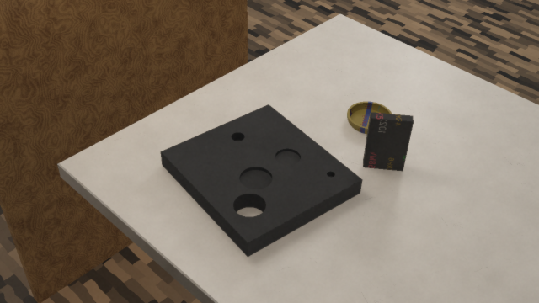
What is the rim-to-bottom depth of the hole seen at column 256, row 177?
6mm.

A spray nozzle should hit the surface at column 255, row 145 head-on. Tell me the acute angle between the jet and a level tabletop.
90°.

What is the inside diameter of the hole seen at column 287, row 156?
37mm.

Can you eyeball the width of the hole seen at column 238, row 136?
20mm.

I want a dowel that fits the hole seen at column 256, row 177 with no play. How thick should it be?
46mm.

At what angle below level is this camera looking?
41°.

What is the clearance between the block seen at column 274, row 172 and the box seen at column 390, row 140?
39mm.

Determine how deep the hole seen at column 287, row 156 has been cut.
5mm.

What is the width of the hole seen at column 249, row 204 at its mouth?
43mm.

